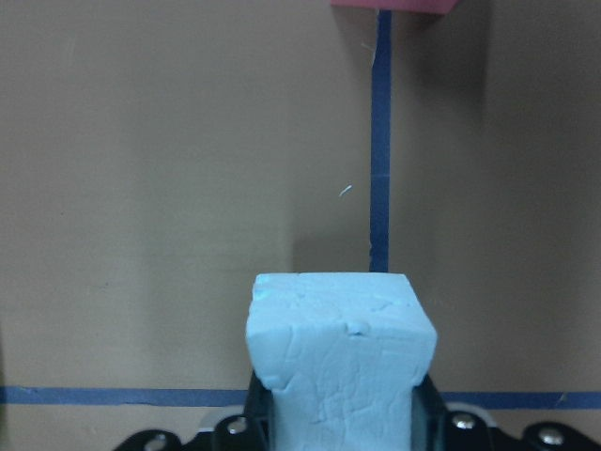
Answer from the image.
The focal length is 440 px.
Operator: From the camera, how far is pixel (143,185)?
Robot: The depth is 22.8 centimetres.
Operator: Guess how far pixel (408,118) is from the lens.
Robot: The depth is 22.1 centimetres.
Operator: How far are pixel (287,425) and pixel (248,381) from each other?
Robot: approx 13.4 centimetres
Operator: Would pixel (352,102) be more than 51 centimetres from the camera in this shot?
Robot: no
